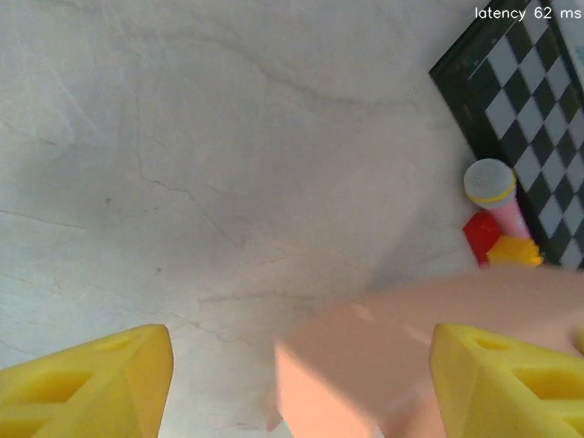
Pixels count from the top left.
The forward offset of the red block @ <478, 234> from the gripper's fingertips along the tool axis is 31.8 cm.
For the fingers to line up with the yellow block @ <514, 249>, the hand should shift 23.9 cm right.
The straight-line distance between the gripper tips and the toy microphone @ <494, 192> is 39.5 cm.
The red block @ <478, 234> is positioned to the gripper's right.
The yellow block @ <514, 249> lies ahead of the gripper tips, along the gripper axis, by 30.1 cm.
